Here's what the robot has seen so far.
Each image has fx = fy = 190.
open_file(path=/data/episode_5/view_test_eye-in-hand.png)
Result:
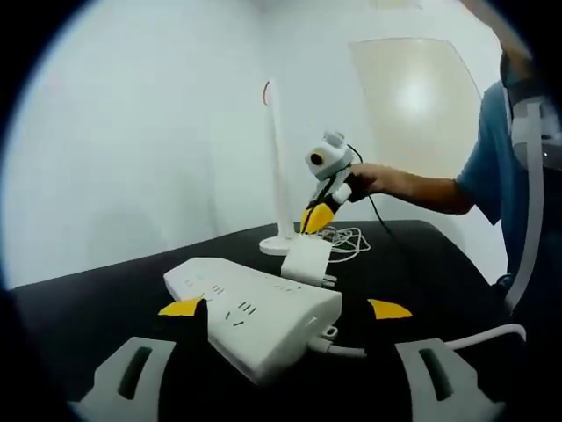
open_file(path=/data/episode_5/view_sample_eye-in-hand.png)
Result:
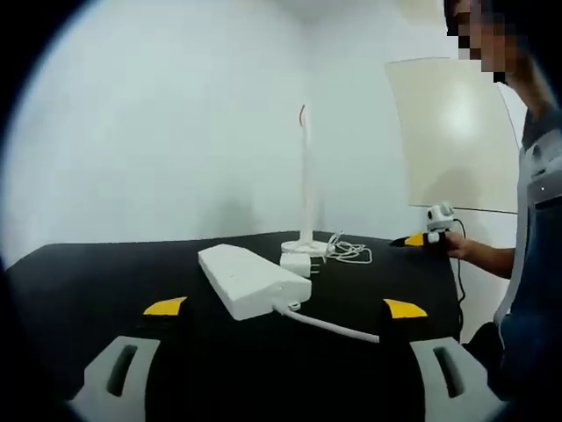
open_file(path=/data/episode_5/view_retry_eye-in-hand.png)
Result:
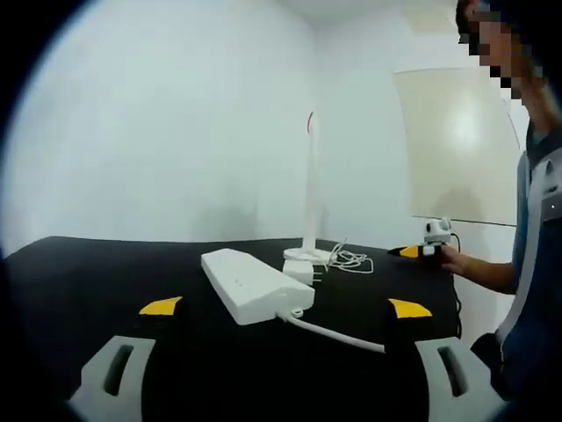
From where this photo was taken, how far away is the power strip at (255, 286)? It's roughly 19.5 cm from the lens.
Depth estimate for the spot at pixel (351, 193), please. Close to 87.2 cm.
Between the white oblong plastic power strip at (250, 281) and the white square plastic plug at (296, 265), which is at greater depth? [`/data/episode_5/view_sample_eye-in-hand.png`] The white square plastic plug sits farther back.
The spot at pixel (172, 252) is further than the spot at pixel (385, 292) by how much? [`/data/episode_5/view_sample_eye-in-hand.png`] It's 14.1 cm deeper.
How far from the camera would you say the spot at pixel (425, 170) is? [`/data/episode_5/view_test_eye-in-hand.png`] 59.2 cm or so.
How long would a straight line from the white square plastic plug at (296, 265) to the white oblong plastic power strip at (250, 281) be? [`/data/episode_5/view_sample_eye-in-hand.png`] approx 11.4 cm
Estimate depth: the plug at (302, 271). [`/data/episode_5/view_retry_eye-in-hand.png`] The plug at (302, 271) sits about 29.6 cm away.
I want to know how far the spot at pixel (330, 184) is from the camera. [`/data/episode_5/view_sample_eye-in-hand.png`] I'd estimate 93.1 cm.
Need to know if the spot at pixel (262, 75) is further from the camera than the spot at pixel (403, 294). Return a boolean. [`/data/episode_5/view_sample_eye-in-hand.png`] True
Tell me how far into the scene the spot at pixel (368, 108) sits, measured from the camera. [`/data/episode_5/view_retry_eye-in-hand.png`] It's 80.1 cm away.
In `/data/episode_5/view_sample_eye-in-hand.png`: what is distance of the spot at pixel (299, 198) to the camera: Depth: 97.0 cm.
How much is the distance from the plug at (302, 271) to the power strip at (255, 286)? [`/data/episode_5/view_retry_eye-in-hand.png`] Around 11.9 cm.
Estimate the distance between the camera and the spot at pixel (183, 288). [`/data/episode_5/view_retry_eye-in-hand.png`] That's 22.0 cm.
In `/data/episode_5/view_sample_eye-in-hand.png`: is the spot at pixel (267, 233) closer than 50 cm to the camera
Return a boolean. False
